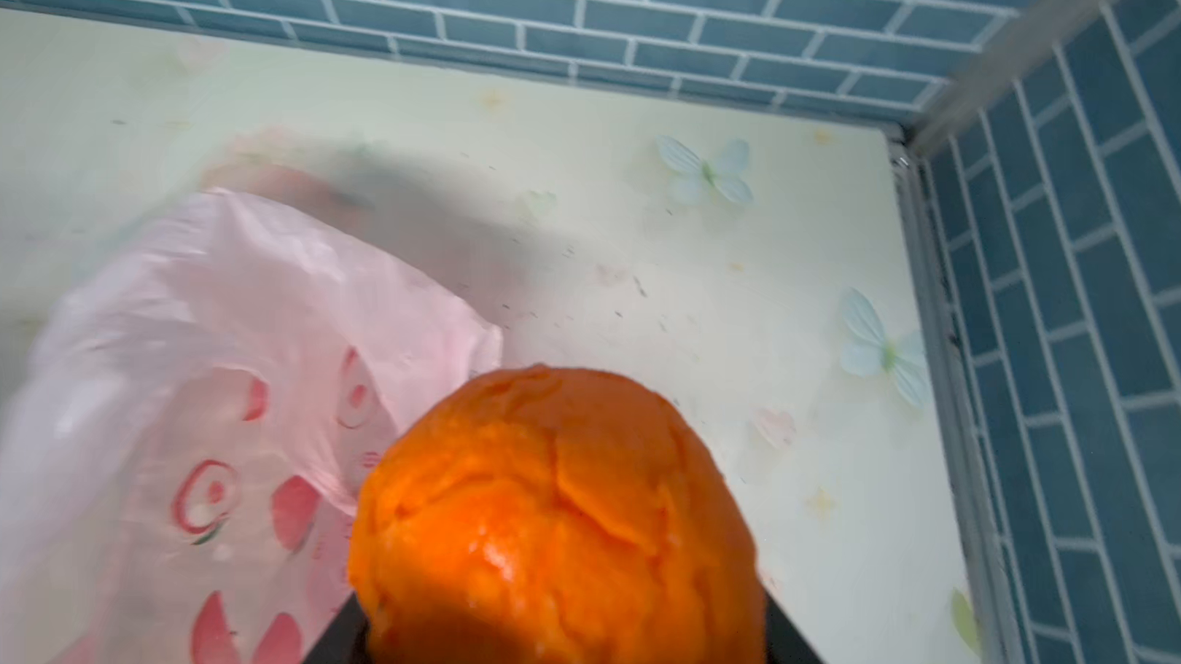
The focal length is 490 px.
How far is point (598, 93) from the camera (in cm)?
58.2
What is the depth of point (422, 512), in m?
0.069
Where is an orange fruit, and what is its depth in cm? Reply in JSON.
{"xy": [555, 559], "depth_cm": 6.1}
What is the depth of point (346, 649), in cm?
6.4
